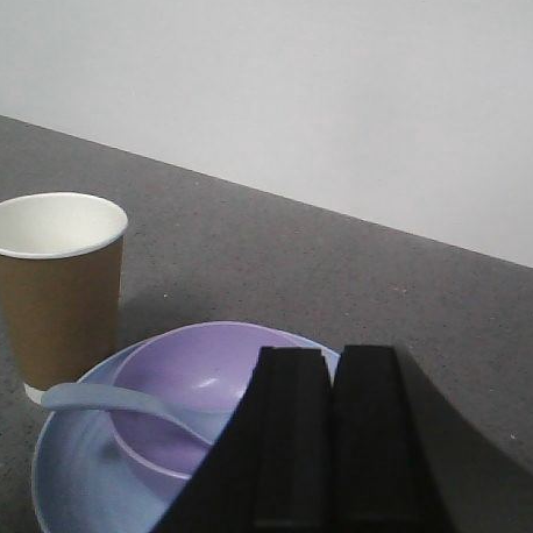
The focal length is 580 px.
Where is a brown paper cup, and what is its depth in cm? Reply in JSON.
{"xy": [35, 260], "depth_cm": 33.6}
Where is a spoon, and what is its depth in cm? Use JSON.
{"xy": [73, 396], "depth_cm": 30.9}
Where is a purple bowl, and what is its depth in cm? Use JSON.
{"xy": [198, 364], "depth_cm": 40.4}
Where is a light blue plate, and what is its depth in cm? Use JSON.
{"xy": [87, 491], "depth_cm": 33.6}
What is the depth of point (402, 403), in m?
0.094
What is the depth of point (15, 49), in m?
0.868
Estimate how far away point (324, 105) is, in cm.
71.2
